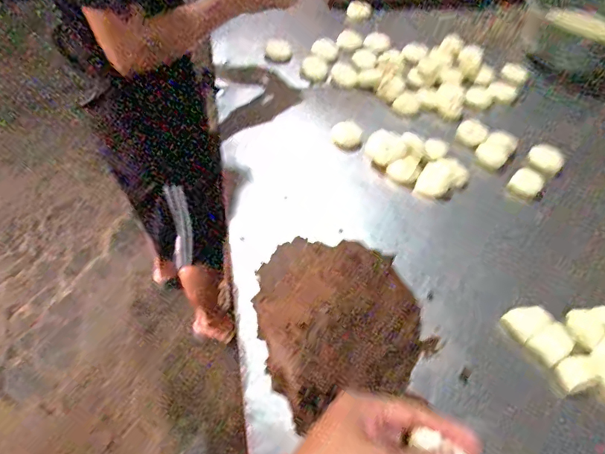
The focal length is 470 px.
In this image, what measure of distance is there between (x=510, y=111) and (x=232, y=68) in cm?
62.5

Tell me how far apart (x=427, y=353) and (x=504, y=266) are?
229 mm

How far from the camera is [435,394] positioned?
0.628 meters

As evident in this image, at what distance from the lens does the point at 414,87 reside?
104.1 centimetres

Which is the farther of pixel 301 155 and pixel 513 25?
pixel 513 25

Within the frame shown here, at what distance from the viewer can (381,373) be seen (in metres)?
0.586

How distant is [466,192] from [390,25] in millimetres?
614

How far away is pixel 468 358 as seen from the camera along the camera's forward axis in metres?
0.664

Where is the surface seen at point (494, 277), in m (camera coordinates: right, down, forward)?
(0.308, 0.082, 0.762)

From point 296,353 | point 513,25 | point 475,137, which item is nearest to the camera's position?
point 296,353

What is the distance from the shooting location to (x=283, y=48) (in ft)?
3.569

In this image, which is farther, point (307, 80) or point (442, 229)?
point (307, 80)

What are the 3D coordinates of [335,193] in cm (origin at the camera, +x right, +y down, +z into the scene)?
(5.8, -5.8, 83.8)

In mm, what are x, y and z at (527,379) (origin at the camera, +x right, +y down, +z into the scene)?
(309, 209, 653)

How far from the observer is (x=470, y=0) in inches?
48.86

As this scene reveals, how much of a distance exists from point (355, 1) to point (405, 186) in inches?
25.85

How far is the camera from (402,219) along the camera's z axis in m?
0.822

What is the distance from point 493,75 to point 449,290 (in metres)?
0.633

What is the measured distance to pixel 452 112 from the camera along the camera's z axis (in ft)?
3.278

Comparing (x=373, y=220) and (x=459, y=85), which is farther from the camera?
(x=459, y=85)

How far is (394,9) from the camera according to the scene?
1.257 m

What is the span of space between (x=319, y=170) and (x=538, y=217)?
1.308 feet

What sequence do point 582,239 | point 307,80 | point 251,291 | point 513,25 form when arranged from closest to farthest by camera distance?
point 251,291 < point 582,239 < point 307,80 < point 513,25
